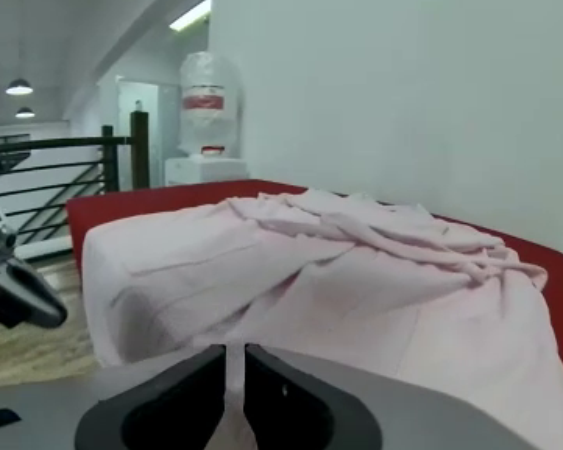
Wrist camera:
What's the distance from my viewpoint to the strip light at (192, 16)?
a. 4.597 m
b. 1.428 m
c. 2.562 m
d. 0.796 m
c. 2.562 m
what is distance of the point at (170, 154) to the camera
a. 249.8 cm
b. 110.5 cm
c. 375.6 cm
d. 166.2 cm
c. 375.6 cm
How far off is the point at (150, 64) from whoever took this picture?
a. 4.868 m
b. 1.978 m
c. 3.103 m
c. 3.103 m
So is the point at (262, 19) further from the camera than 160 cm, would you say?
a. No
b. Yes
a. No
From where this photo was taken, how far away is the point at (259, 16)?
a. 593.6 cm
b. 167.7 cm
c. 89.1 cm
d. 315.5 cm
c. 89.1 cm
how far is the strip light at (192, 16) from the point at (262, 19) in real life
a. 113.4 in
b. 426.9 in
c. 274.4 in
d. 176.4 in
a. 113.4 in
